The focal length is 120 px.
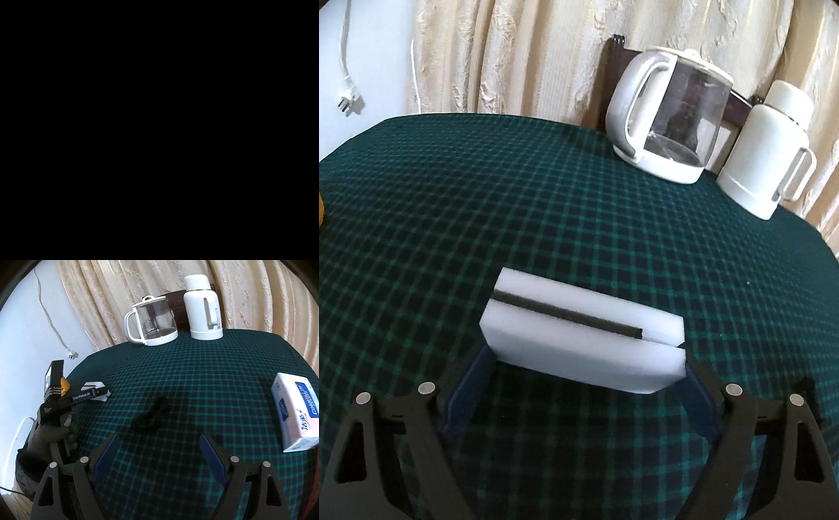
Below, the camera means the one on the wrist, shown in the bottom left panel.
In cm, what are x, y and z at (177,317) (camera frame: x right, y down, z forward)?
(9.6, -46.2, 57.2)

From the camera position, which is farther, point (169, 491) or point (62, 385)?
point (62, 385)

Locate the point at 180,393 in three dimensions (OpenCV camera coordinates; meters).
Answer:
(0.039, -0.014, 0.233)

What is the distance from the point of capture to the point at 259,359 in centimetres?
23.5

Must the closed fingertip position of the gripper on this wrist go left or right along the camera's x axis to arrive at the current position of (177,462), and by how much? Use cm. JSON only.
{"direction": "right", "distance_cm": 2.2}

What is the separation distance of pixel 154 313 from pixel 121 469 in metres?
0.460

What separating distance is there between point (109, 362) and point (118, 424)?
351 millimetres

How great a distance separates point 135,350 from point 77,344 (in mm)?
556

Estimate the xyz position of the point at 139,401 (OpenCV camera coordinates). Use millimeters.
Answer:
(-43, 1, 251)

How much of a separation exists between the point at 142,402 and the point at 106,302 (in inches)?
27.70

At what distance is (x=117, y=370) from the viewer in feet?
1.264

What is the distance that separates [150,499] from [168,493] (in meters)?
0.025

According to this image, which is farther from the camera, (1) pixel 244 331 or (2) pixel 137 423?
(1) pixel 244 331

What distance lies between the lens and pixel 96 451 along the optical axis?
0.077m

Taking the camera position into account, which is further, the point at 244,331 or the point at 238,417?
the point at 244,331

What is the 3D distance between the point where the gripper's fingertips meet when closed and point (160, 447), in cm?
5.2

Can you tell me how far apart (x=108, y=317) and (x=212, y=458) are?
0.813m

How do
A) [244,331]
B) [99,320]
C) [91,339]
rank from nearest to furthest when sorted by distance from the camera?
1. [244,331]
2. [99,320]
3. [91,339]

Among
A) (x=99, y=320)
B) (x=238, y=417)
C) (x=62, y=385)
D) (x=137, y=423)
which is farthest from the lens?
(x=99, y=320)

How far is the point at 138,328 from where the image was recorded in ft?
1.322

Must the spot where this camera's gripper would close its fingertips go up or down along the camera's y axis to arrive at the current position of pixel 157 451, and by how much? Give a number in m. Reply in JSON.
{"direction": "down", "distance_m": 0.036}

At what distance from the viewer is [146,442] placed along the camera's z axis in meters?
0.183

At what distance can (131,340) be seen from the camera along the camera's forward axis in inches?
16.25

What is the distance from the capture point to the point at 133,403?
252 mm

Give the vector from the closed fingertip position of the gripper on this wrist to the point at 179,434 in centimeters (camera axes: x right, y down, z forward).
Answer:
(2.8, 1.2, 4.7)

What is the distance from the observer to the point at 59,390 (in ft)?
0.547

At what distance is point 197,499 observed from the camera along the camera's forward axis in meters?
0.107
